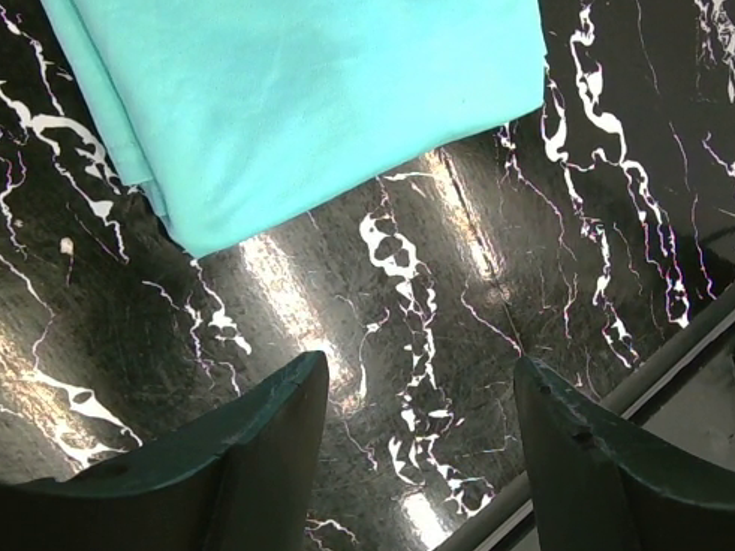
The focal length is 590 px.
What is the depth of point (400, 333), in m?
0.324
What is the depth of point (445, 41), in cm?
27.6
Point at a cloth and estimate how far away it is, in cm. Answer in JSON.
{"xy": [264, 66], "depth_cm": 24.3}
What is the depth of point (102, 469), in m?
0.073
